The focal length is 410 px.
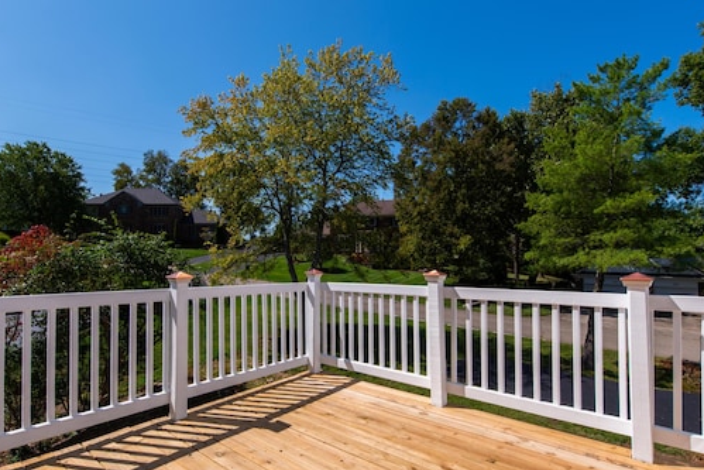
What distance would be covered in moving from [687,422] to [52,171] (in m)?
37.5

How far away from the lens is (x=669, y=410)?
21.9ft

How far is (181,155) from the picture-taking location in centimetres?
898

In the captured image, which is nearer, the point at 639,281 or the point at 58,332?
the point at 639,281

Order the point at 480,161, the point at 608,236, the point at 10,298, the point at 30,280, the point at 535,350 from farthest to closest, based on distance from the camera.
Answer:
1. the point at 480,161
2. the point at 608,236
3. the point at 30,280
4. the point at 535,350
5. the point at 10,298

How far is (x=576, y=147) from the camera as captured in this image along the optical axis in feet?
30.4

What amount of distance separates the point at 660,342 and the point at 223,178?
40.4 ft

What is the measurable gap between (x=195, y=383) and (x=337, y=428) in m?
1.18

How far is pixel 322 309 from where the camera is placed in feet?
13.7

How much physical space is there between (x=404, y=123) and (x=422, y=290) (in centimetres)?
670

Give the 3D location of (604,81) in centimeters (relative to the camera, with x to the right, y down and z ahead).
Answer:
(557, -340, 967)

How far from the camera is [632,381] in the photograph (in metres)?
2.38

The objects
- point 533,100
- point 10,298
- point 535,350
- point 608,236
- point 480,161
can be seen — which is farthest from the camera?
point 533,100

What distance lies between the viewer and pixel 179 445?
2.39 metres

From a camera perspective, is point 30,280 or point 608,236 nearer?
point 30,280

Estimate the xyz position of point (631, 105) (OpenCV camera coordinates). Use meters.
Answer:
(5.82, -2.70, 9.13)

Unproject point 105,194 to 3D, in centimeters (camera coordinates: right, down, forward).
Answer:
(-2486, -411, 3933)

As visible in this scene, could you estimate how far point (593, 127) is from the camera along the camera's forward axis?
30.9ft

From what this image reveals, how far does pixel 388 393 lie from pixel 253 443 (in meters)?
1.36

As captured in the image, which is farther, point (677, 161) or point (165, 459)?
point (677, 161)

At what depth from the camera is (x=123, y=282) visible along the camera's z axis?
406 centimetres

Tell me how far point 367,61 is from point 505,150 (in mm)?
9407

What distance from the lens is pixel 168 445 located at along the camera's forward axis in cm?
238
